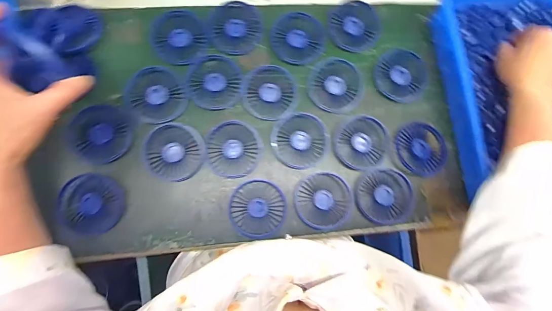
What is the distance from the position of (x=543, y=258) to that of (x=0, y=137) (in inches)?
22.13

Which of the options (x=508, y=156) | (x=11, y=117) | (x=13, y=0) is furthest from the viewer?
(x=13, y=0)

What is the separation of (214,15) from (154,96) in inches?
6.43

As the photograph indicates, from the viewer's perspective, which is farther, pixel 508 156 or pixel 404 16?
pixel 404 16

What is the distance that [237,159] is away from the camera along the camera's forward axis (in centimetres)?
47.0

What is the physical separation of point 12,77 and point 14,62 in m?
0.016

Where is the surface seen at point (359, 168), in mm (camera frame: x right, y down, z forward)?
(137, 22, 484)

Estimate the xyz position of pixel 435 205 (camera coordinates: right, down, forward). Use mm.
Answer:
(266, 83, 495)

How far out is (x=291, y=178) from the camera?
479mm

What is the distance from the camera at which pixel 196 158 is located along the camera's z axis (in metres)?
0.459

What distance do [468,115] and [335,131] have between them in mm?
206

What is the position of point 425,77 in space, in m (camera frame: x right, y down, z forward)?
(0.255, -0.134, 0.506)

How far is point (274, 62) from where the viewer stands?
1.607ft

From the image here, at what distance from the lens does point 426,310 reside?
26.5 cm

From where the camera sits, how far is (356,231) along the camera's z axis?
0.481 m

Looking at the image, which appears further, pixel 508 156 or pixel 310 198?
pixel 310 198

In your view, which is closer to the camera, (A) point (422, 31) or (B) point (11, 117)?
(B) point (11, 117)

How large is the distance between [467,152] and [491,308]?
11.17 inches

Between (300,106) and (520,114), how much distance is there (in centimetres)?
30.3

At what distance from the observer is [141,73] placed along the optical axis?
46.0cm

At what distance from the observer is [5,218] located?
1.003 feet

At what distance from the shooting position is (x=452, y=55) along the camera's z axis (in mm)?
474

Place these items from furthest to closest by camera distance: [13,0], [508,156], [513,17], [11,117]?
[513,17], [13,0], [508,156], [11,117]
